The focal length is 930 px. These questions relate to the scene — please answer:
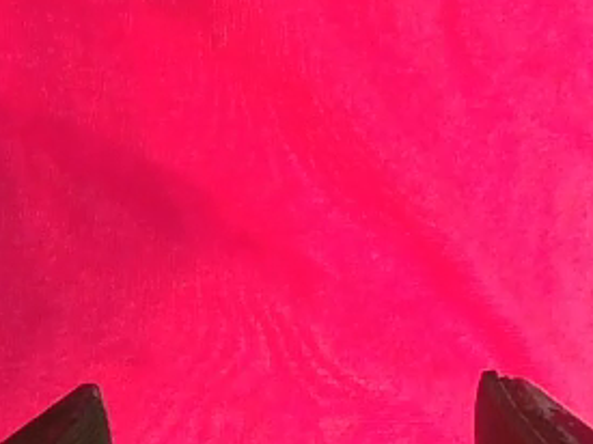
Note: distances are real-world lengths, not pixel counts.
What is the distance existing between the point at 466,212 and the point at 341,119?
4.4 cm

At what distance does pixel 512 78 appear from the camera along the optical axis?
221 mm

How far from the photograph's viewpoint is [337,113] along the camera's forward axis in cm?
19.7

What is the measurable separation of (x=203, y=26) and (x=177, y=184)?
0.098 feet

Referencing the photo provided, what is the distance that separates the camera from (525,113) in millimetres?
226

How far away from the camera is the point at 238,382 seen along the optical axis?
19.7 cm

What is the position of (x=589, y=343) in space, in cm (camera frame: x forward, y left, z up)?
(25.9, -8.2, -3.4)

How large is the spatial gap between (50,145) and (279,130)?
0.154 ft

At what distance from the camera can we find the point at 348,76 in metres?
0.197

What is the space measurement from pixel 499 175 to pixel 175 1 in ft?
0.307

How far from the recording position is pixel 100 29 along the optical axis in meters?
0.167

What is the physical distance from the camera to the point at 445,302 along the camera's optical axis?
0.737 ft

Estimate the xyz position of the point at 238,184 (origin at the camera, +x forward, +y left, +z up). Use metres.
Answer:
(0.188, 0.012, 0.007)

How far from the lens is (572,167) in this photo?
0.787ft

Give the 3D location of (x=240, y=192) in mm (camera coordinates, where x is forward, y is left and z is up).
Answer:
(188, 11, 6)

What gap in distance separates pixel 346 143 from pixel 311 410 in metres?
0.061

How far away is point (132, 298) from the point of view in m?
0.180

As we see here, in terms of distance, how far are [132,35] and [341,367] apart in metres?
0.088
